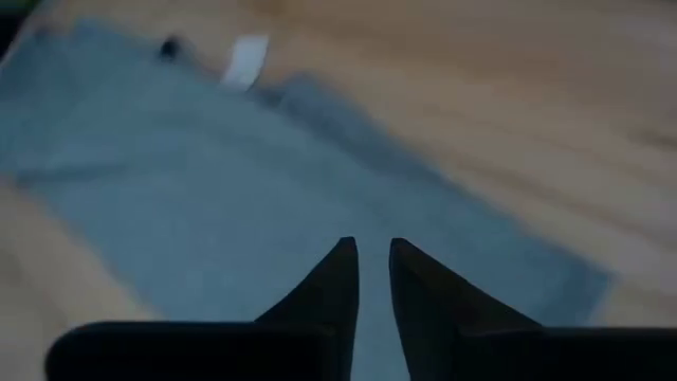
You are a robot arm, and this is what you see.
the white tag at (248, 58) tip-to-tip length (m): 0.051
